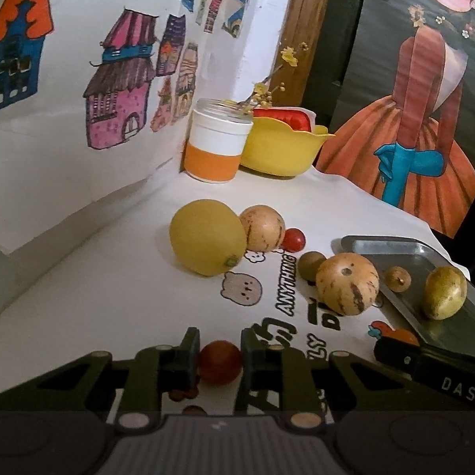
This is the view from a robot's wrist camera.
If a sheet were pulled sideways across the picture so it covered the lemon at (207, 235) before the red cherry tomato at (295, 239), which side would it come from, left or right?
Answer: left
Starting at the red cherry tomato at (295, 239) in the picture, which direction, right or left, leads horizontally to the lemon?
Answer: left
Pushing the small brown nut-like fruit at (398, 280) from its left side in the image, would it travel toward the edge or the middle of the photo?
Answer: the edge
